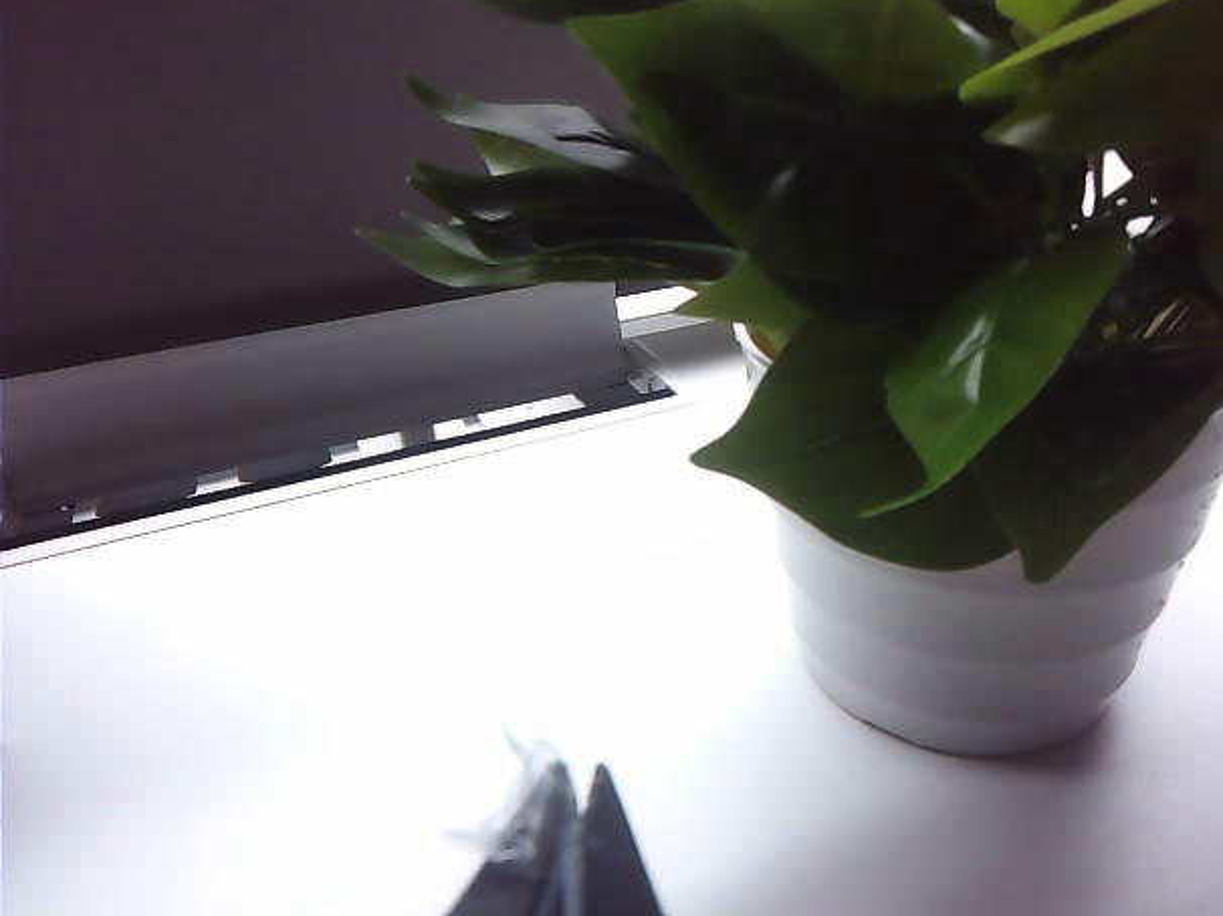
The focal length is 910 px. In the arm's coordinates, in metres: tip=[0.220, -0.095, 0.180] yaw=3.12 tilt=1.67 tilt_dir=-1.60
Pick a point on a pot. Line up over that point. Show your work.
Pot: pixel (989, 634)
Going straight down, the gripper lands: below the image
Error right in the image ≈ 0.096 m
Error up in the image ≈ 0.157 m
Image right, in the arm's axes = (cos(yaw), sin(yaw)) = (cos(3.12), sin(3.12)) = (-1.000, 0.022)
Image up, in the arm's axes = (-sin(yaw), cos(yaw)) = (-0.022, -1.000)
Move = error right · image right + error up · image up = 0.096 · (-1.000, 0.022) + 0.157 · (-0.022, -1.000) = (-0.099, -0.155) m
New position = tip + move = (0.220, -0.095) + (-0.099, -0.155) = (0.121, -0.250) m
Length of the move = √((-0.099)² + (-0.155)²) = 0.184 m
Lined up already (within 0.02 m)? 0.184 ≥ 0.02, so no
